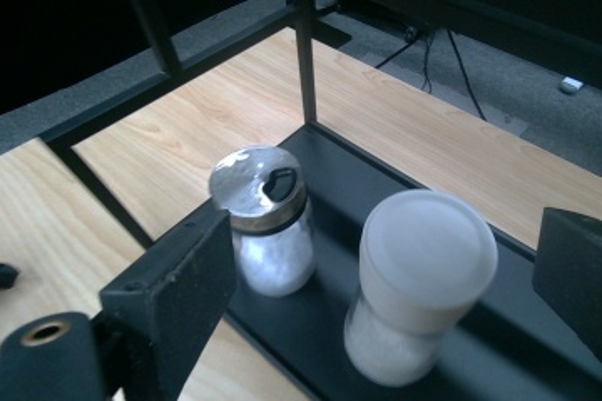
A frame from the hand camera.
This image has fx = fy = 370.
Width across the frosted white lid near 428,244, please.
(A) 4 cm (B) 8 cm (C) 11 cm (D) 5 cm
(D) 5 cm
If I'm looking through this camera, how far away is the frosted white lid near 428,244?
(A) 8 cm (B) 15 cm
(B) 15 cm
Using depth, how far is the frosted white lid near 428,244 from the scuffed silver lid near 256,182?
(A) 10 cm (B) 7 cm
(A) 10 cm
